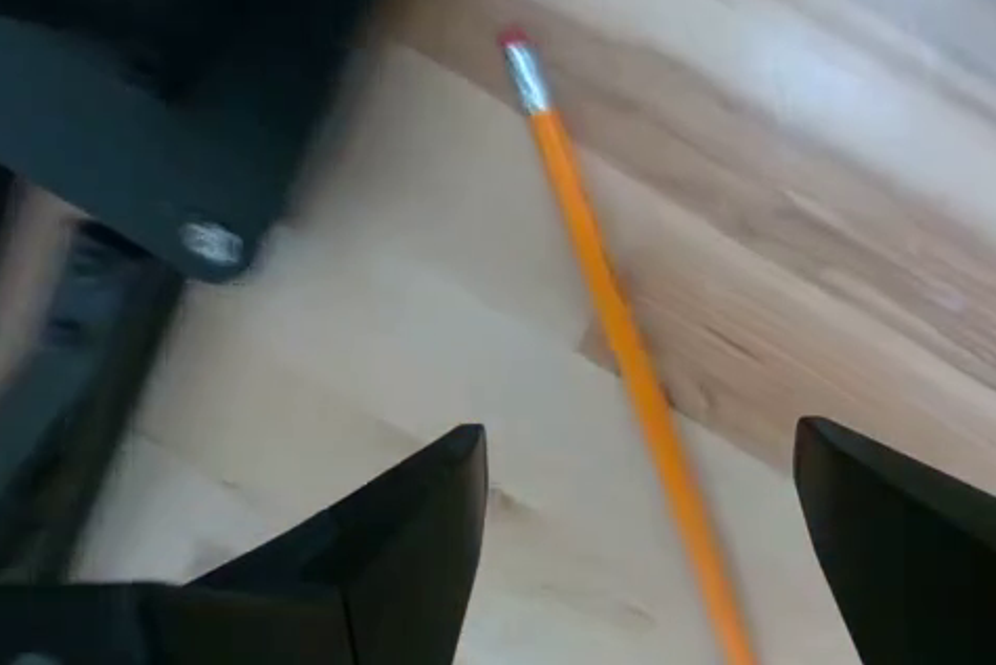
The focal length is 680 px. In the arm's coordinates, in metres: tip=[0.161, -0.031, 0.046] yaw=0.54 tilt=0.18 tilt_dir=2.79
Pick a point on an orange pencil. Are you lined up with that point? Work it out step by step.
Orange pencil: pixel (552, 137)
Going straight down, the gripper lands at: (646, 356)
Error right in the image ≈ -0.023 m
Error up in the image ≈ 0.053 m
Image right, in the arm's axes = (cos(yaw), sin(yaw)) = (cos(0.54), sin(0.54)) = (0.858, 0.514)
Image up, in the arm's axes = (-sin(yaw), cos(yaw)) = (-0.514, 0.858)
Move = error right × image right + error up × image up = -0.023 × (0.858, 0.514) + 0.053 × (-0.514, 0.858) = (-0.047, 0.034) m
Goal = tip + move = (0.161, -0.031) + (-0.047, 0.034) = (0.114, 0.003) m
Length of the move = √((-0.047)² + 0.034²) = 0.058 m
Lined up (within 0.02 m)? 0.058 ≥ 0.02, so no
